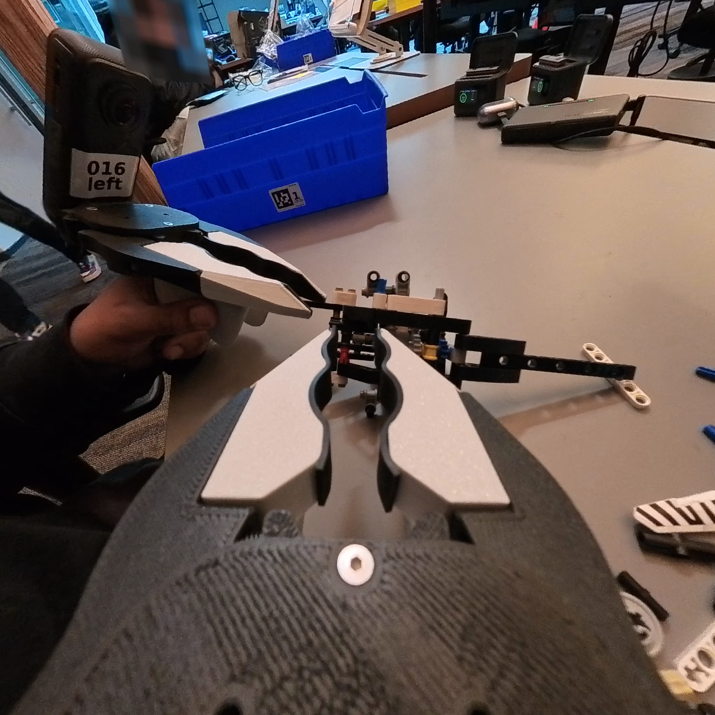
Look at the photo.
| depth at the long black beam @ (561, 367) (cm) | 16.7 |
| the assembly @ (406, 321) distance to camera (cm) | 15.8 |
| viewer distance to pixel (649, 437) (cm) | 15.5 |
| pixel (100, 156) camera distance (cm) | 18.1 |
